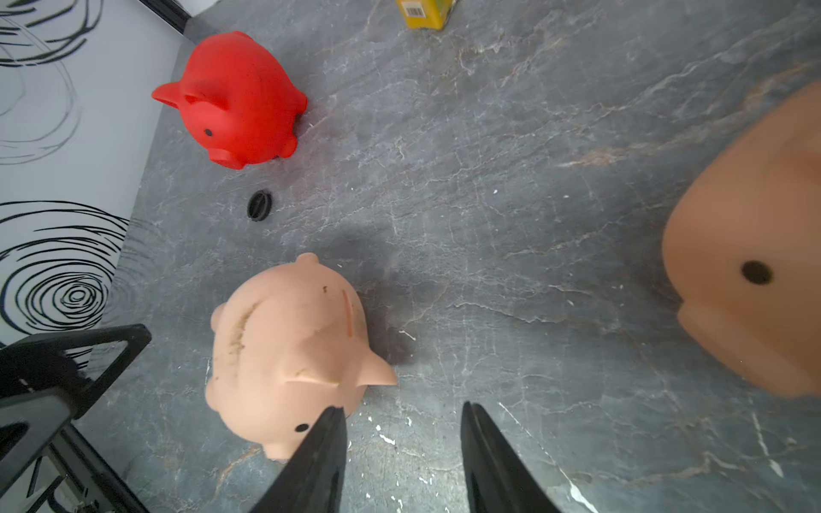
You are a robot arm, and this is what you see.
- jaw tip to the pale pink piggy bank located at column 295, row 358 distance (inches): 3.2
